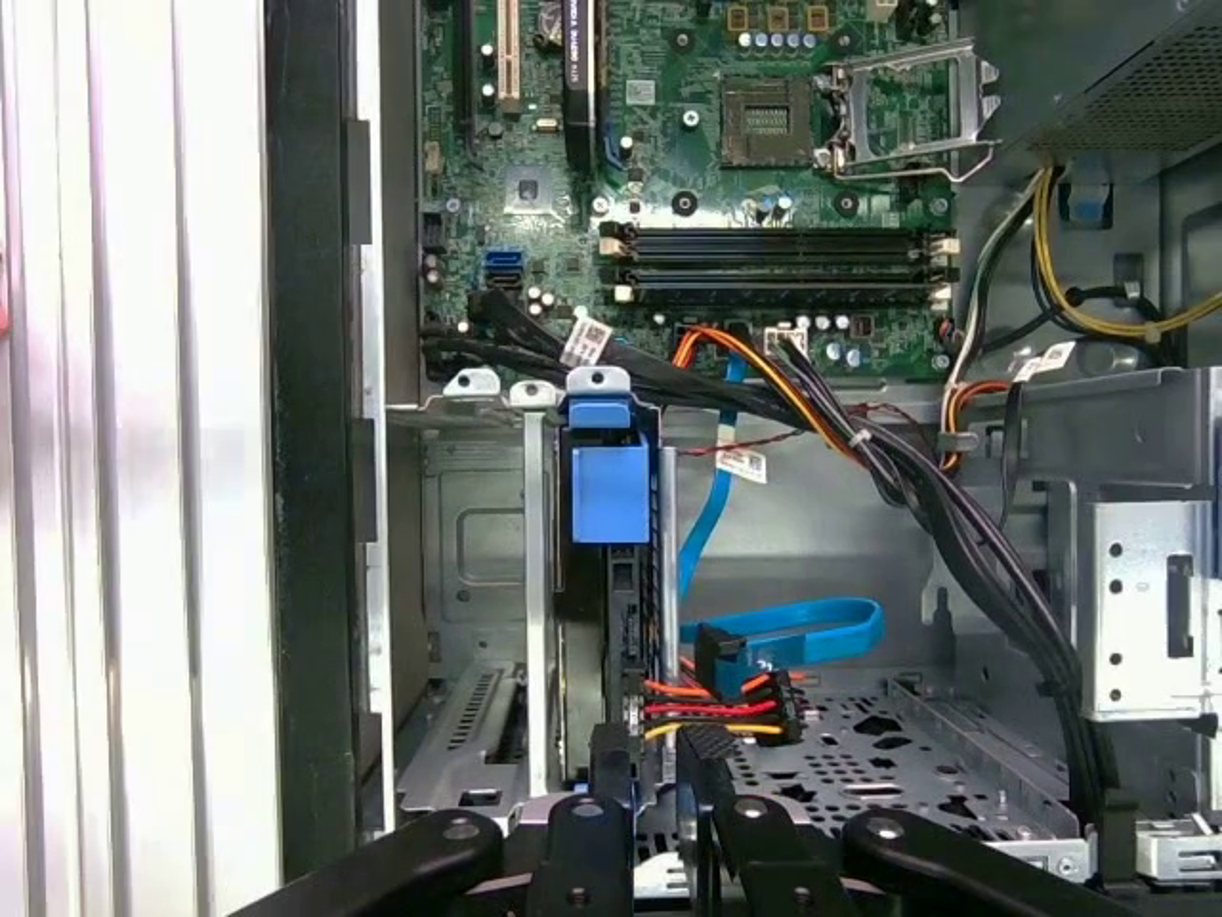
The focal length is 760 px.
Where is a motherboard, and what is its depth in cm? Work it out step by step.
Pixel: (634, 161)
Edges: (422, 190), (951, 190)
Span in the image = 951 − 422 = 529 px
Actual span ≈ 24.6 cm
Depth = focal length × actual span ÷ span in the image = 760 × 24.6 ÷ 529 = 35.3 cm
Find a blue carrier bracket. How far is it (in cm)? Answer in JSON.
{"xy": [736, 650], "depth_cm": 17.3}
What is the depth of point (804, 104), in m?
0.35
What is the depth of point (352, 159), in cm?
19.4
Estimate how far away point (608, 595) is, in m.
0.21
